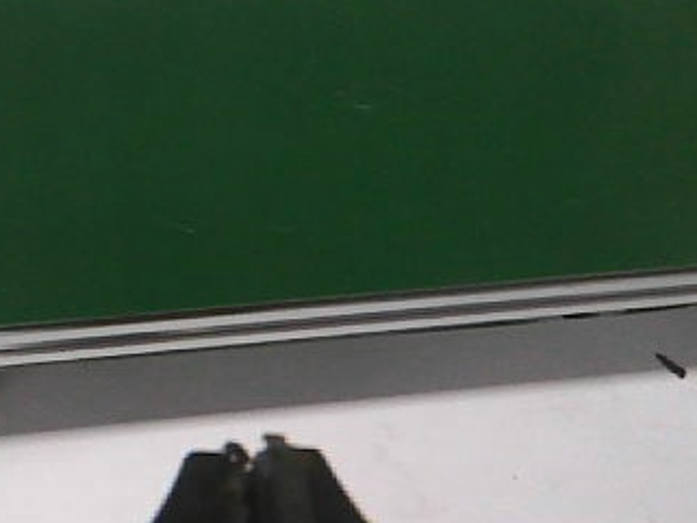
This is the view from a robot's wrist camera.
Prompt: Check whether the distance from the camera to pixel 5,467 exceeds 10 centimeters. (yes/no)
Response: Yes

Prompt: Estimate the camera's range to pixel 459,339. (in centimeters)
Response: Depth: 41.4 centimeters.

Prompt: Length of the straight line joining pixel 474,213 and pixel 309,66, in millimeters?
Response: My estimate is 82 millimeters.

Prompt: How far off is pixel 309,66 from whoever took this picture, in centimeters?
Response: About 38.6 centimeters from the camera.

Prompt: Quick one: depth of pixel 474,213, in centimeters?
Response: Somewhere near 35.9 centimeters.

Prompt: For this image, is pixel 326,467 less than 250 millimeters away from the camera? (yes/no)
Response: Yes

